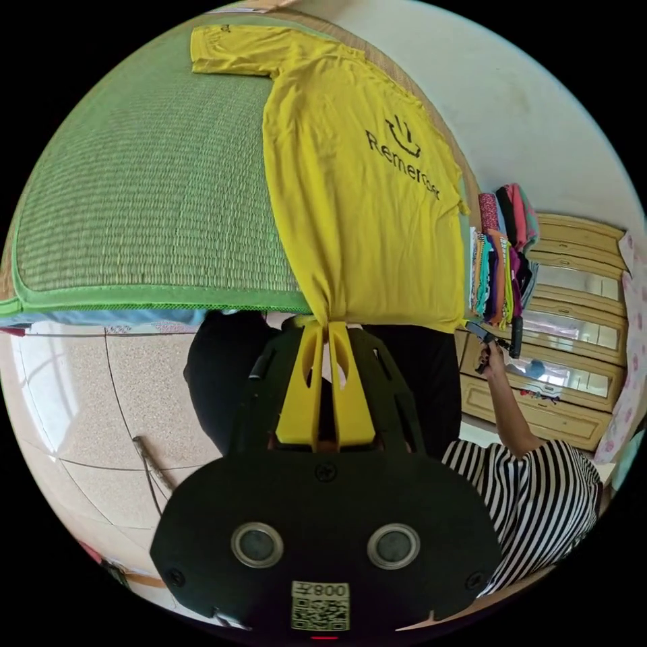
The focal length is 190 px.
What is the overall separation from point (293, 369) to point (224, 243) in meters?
0.108

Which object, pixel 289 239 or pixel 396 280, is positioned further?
pixel 396 280

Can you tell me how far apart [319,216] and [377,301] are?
0.373 ft

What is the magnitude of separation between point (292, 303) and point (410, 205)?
244 millimetres

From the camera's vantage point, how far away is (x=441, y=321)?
1.231 feet

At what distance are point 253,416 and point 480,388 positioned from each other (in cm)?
154.6

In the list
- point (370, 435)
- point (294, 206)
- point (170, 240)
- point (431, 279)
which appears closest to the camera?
point (370, 435)

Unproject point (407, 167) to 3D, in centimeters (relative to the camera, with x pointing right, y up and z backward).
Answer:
(13.4, 26.9, -22.8)

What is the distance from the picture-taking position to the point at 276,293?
6.05 inches

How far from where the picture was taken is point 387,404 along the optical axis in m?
0.072

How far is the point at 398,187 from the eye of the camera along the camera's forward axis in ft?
0.717

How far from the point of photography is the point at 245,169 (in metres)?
0.114

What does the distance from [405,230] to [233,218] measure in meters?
0.225

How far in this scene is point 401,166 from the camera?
219 mm

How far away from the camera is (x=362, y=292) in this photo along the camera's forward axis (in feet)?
0.651

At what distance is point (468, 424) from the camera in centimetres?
108.6

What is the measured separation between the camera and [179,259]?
0.336ft

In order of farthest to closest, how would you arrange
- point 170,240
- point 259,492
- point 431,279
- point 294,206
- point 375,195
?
point 431,279, point 375,195, point 294,206, point 170,240, point 259,492

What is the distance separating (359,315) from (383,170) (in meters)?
0.203

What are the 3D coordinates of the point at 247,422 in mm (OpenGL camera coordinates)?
(-30, -36, -64)

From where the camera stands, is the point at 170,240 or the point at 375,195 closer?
the point at 170,240

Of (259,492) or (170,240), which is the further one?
(170,240)

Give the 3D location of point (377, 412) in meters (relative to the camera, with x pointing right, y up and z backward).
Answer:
(0.020, -0.032, -0.069)
